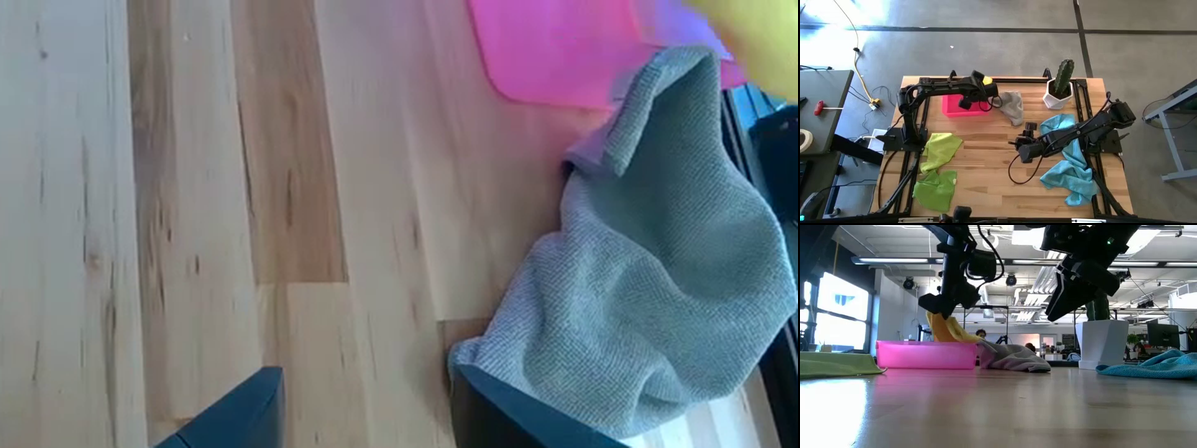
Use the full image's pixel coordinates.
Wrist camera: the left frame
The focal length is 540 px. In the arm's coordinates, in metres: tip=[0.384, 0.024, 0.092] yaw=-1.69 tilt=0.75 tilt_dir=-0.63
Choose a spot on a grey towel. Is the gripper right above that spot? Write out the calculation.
Grey towel: at (657, 312)
Spot straight below the gripper: (236, 415)
Offset right in the picture ≈ 0.215 m
Offset up in the picture ≈ 0.056 m
Picture right, in the arm's axes = (cos(yaw), sin(yaw)) = (cos(-1.69), sin(-1.69)) = (-0.119, -0.993)
Picture up, in the arm's axes = (-sin(yaw), cos(yaw)) = (0.993, -0.119)
Move = offset right × picture right + offset up × picture up = 0.215 × (-0.119, -0.993) + 0.056 × (0.993, -0.119) = (0.030, -0.220) m
Goal = tip + move = (0.384, 0.024) + (0.030, -0.220) = (0.414, -0.196) m
Length of the move = √(0.030² + (-0.220)²) = 0.222 m
Lined up (within 0.02 m)? 0.222 ≥ 0.02, so no
